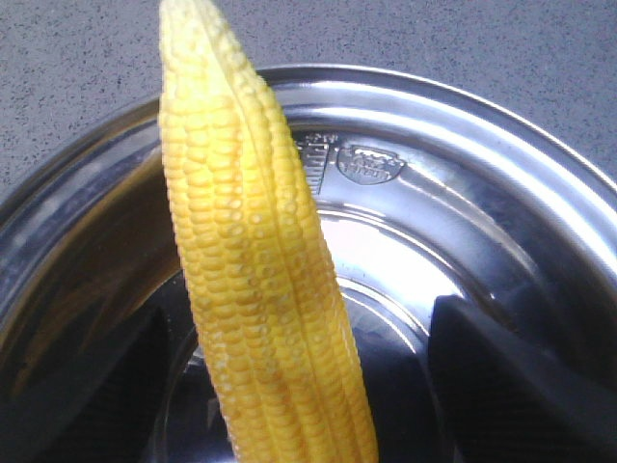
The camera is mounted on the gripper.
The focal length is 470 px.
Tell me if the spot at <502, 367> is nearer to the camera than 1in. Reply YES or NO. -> NO
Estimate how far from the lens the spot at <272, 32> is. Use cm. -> Approx. 35.3cm
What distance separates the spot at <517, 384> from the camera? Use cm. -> Approx. 8.2cm
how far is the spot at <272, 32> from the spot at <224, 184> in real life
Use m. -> Approx. 0.250m
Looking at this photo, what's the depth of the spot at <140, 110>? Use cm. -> Approx. 16.1cm
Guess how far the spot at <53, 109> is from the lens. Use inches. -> Approx. 12.2in
